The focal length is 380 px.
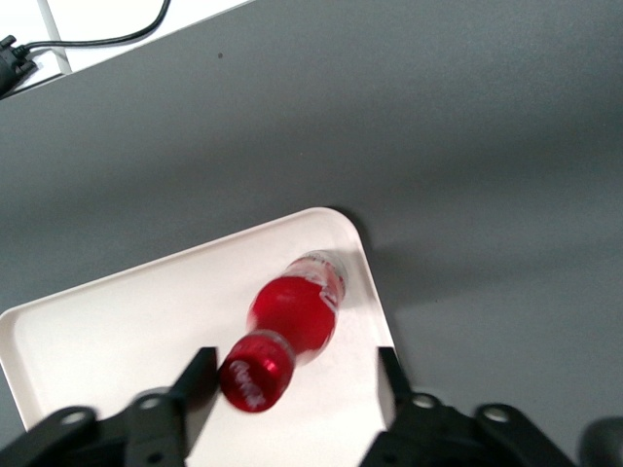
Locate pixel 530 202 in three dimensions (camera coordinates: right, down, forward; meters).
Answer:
(0.167, -0.024, 0.291)

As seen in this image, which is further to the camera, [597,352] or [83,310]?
[83,310]

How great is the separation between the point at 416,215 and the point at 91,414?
25.6 centimetres

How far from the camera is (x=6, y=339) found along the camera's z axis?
36.3cm

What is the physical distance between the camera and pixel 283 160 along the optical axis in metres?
0.312

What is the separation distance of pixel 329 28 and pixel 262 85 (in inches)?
2.73

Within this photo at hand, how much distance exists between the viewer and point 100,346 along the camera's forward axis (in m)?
0.352

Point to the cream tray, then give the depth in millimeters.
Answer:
[117, 322], 348 millimeters

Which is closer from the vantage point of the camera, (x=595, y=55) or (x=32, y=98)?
(x=595, y=55)

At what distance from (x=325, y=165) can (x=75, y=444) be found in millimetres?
251

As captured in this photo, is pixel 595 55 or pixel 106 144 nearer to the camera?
pixel 595 55

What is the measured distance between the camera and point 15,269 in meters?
0.356

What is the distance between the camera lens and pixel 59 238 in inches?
13.64

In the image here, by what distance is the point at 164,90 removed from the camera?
1.047ft

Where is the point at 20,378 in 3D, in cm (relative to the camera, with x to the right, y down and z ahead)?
(-29.1, 14.3, 36.6)

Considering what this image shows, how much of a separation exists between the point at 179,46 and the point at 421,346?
325 mm

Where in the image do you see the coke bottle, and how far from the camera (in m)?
[292,311], 0.189 m

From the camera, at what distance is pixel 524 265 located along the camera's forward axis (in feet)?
0.972

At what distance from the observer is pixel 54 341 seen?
359mm
